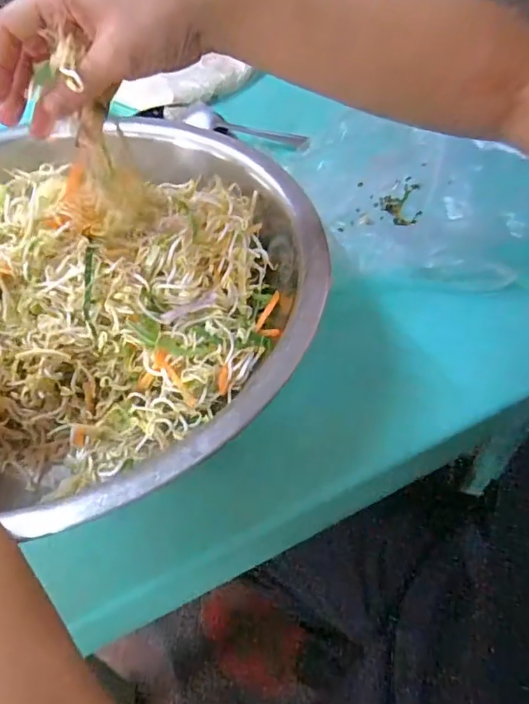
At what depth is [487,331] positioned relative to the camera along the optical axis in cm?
45.4

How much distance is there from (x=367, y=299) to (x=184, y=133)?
0.711ft

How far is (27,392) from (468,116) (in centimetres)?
35.6

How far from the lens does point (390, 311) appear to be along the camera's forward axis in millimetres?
465

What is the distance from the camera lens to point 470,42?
31.5cm

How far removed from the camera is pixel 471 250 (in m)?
0.48

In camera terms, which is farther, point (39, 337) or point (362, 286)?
point (362, 286)

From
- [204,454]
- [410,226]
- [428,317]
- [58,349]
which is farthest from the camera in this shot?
[410,226]

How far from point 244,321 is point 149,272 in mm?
79

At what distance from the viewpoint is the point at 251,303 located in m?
0.39

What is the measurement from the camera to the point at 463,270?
18.69 inches

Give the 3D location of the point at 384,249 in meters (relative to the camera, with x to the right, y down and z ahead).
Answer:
(0.114, -0.098, 0.484)

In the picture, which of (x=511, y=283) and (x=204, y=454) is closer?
(x=204, y=454)

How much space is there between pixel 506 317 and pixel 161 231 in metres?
0.31

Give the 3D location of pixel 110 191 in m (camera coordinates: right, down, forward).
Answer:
(-0.108, -0.113, 0.356)

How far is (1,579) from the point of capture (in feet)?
0.63

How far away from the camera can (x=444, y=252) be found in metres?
0.48

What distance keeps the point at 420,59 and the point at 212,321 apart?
219mm

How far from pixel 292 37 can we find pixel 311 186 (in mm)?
250

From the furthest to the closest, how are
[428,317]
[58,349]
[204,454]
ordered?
1. [428,317]
2. [58,349]
3. [204,454]

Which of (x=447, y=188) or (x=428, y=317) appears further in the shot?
(x=447, y=188)

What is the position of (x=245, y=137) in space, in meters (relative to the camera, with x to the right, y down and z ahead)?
(-0.024, -0.269, 0.636)

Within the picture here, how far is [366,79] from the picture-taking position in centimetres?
32.7
